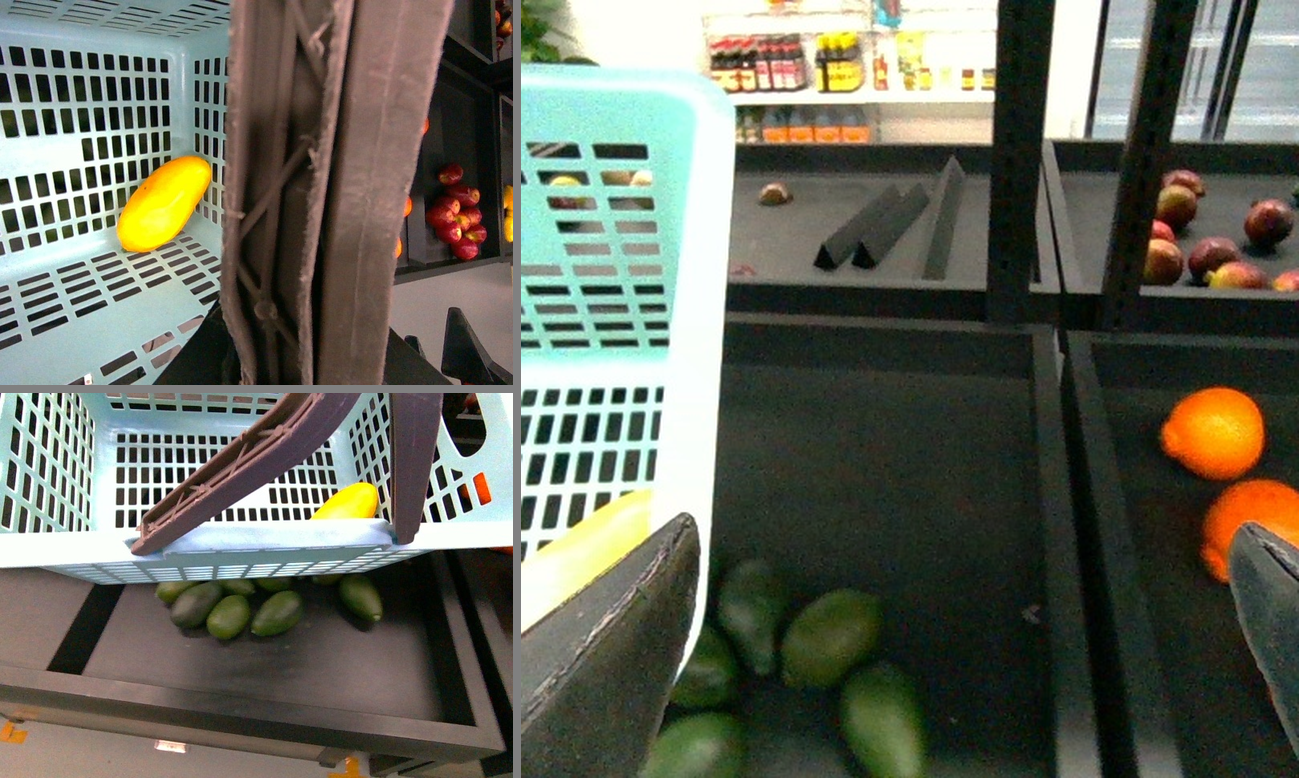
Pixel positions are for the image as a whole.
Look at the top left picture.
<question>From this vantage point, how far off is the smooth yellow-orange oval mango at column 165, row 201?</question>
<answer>It's roughly 290 millimeters from the lens.</answer>
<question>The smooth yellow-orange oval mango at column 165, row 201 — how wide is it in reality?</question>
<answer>roughly 56 millimeters</answer>
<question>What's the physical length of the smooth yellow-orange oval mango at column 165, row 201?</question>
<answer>It's 108 millimeters long.</answer>
